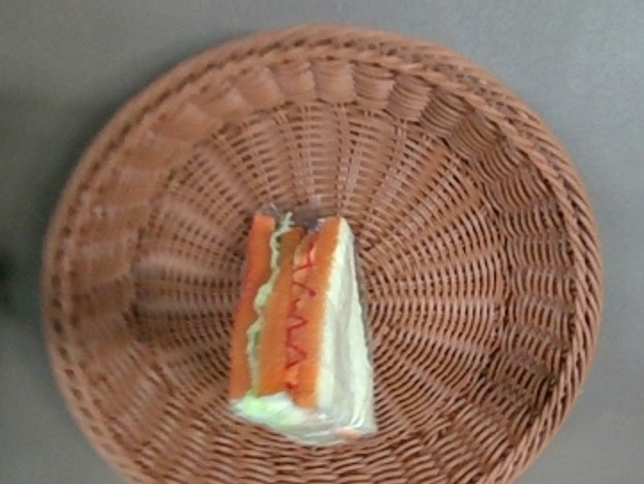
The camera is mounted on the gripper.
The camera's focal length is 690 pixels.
Input: distance from camera to the spot at (259, 259)?
Options: 7.3 inches | 13.8 inches | 26.1 inches | 3.9 inches
Output: 13.8 inches
Input: Which is further into the scene, the basket near (491, 258) or the sandwich near (304, 329)?
Options: the basket | the sandwich
Output: the basket
Input: How far off is the spot at (414, 181) from whoever took this picture?
Options: 15.1 inches | 28.1 inches
Output: 15.1 inches
Input: What's the depth to the spot at (191, 120)?
Options: 9.8 inches | 19.7 inches | 13.9 inches
Output: 13.9 inches
Input: Along the viewing direction, how far away is the spot at (561, 461)?
Options: 17.9 inches | 9.0 inches
Output: 17.9 inches
